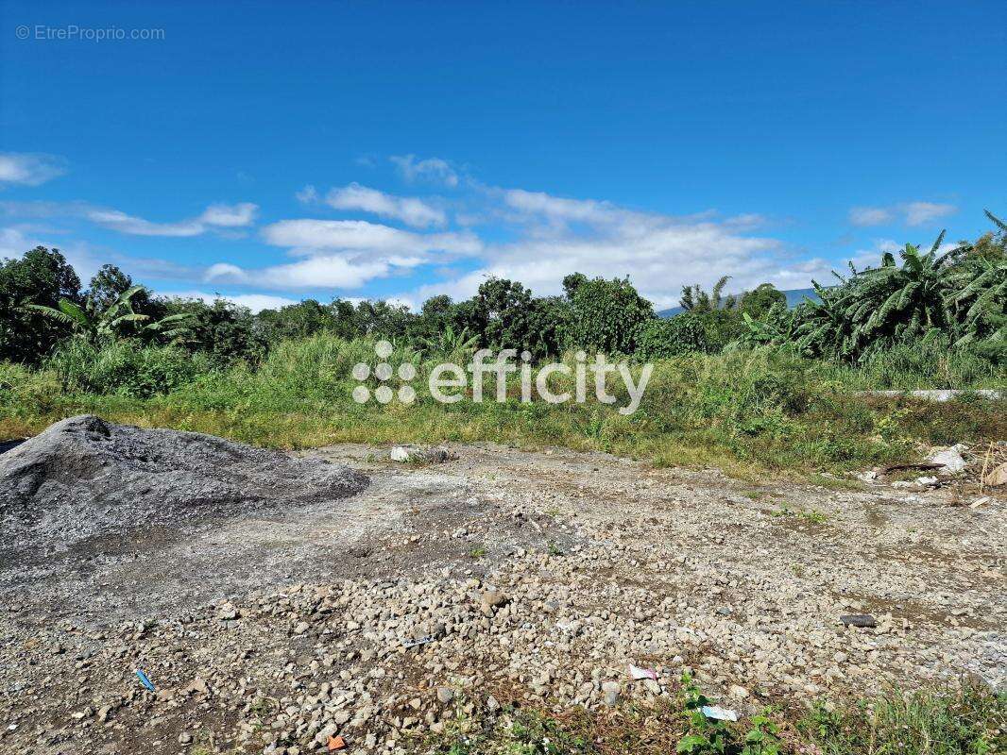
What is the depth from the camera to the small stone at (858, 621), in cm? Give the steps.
Opposite edges: (839, 620), (876, 621)
True span across the view ≈ 20.5 cm
Apparent span = √((876 − 839)² + (621 − 620)²) = 37 px
Focal length ≈ 570 px
Distance from the camera = focal length × true span / apparent span = 570 × 20.5 / 37 = 315.8 cm
